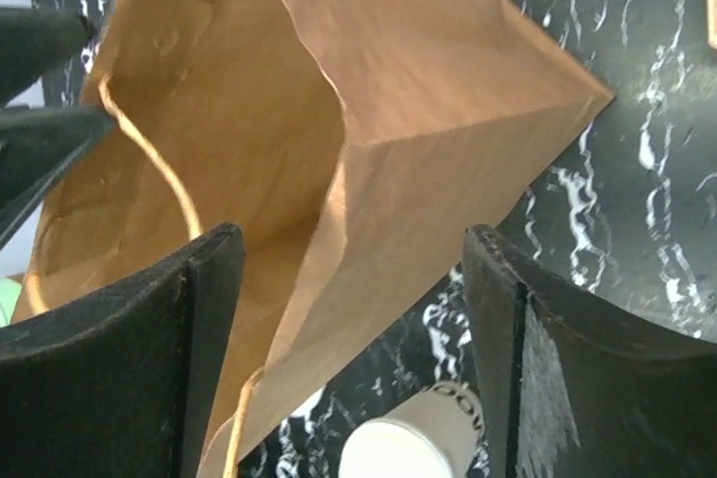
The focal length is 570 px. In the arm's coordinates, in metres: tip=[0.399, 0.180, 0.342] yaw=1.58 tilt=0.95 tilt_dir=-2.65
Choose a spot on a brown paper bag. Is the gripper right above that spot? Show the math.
Brown paper bag: at (337, 59)
Where the gripper would land: (599, 165)
Error right in the picture ≈ -0.019 m
Error up in the picture ≈ 0.049 m
Picture right, in the arm's axes = (cos(yaw), sin(yaw)) = (cos(1.58), sin(1.58)) = (-0.009, 1.000)
Picture up, in the arm's axes = (-sin(yaw), cos(yaw)) = (-1.000, -0.009)
Move = error right * picture right + error up * picture up = -0.019 * (-0.009, 1.000) + 0.049 * (-1.000, -0.009) = (-0.049, -0.019) m
Target = tip + move = (0.399, 0.180) + (-0.049, -0.019) = (0.350, 0.161) m
Length of the move = sqrt((-0.049)^2 + (-0.019)^2) = 0.053 m
Lined up (within 0.02 m)? 0.053 >= 0.02, so no
